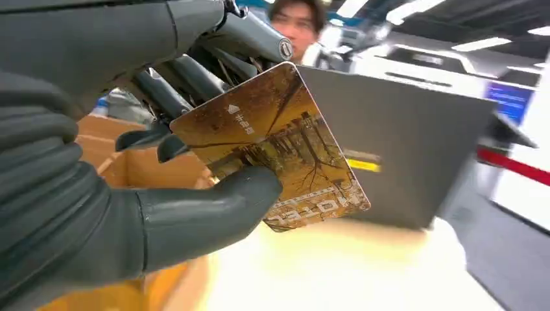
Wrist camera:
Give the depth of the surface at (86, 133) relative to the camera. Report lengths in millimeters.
318 mm
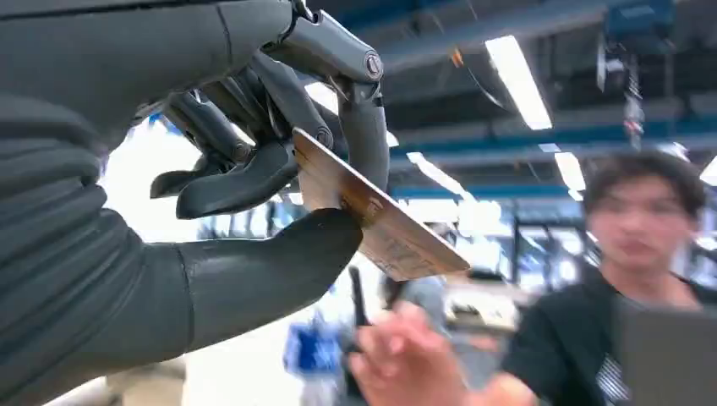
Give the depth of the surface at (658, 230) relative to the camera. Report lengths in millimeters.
668 mm
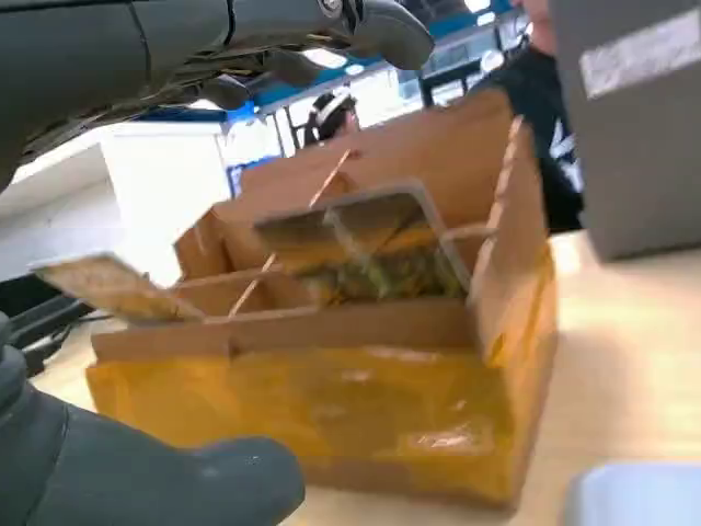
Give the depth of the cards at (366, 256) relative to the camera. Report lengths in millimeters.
132 mm
